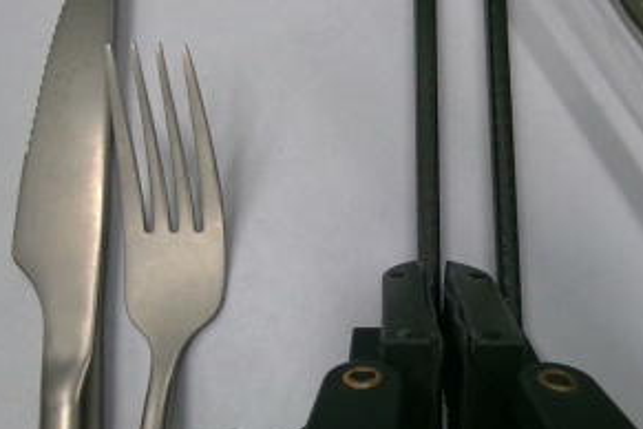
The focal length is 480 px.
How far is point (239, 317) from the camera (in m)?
0.110
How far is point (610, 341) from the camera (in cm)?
11.1
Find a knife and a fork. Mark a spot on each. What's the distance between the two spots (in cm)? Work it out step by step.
Knife: at (60, 202), depth ≈ 11.2 cm
Fork: at (175, 237), depth ≈ 11.3 cm
Offset in the image plane ≈ 2.8 cm
Depth offset = 11.3 − 11.2 = 0.1 cm
Distance = √(offset in the image plane² + depth offset²) = √(2.8² + 0.1²) = 2.8 cm
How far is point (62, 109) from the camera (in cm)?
11.9
